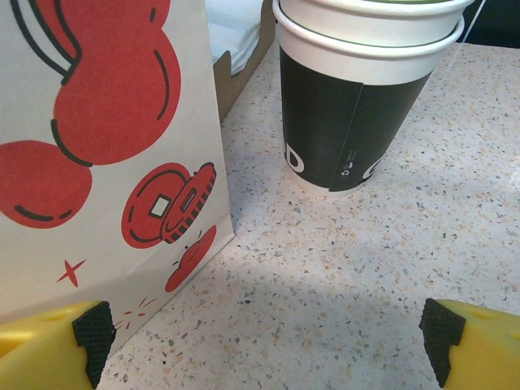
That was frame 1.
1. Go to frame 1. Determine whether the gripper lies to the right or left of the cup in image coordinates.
left
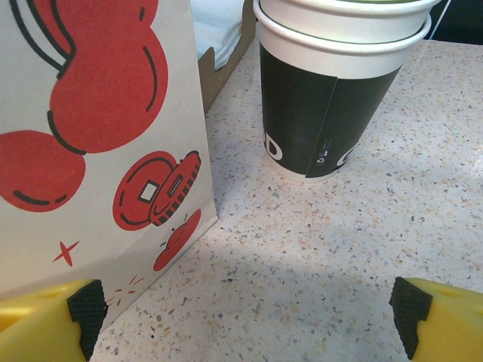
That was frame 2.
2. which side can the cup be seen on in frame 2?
right
